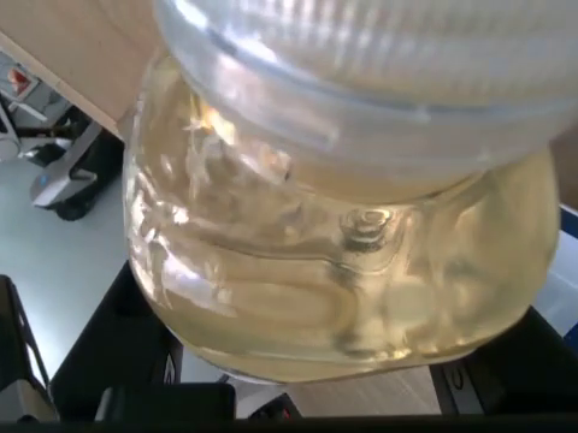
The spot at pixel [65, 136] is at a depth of 176 cm.
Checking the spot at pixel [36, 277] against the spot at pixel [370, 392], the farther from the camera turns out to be the spot at pixel [36, 277].
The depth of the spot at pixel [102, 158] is 173 cm.
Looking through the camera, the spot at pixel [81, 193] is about 177 cm away.
